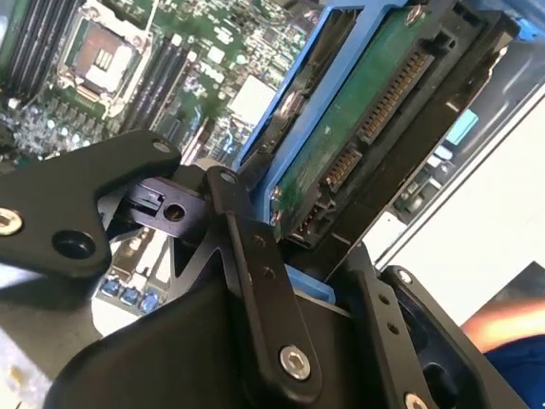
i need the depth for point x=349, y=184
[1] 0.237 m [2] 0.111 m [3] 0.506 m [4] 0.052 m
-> [2]
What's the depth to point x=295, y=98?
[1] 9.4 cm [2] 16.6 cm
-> [2]
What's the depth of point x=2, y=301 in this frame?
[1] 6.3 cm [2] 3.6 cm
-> [1]
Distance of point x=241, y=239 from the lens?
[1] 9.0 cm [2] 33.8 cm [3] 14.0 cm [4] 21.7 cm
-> [1]
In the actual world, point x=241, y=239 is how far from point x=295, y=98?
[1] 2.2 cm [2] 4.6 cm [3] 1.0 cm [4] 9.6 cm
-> [4]
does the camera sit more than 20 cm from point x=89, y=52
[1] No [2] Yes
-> [2]
